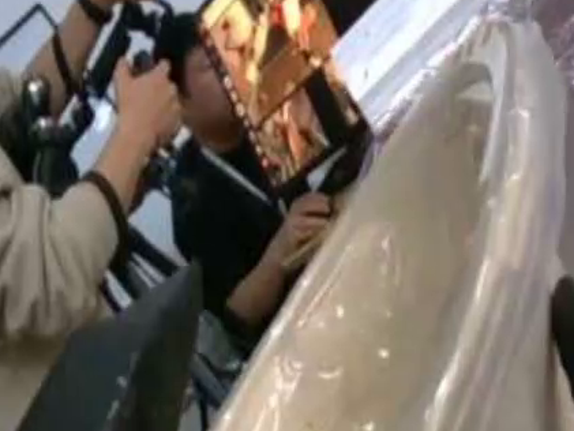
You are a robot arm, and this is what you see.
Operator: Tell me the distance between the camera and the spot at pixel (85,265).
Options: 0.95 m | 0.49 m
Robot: 0.95 m
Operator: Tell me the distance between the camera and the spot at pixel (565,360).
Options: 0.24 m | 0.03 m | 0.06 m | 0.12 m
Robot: 0.12 m
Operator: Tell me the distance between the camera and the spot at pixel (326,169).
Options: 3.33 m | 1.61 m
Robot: 1.61 m
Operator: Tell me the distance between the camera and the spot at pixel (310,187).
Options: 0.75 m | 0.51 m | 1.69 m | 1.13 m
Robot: 1.69 m
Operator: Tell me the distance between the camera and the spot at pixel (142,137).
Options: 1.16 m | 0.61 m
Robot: 1.16 m
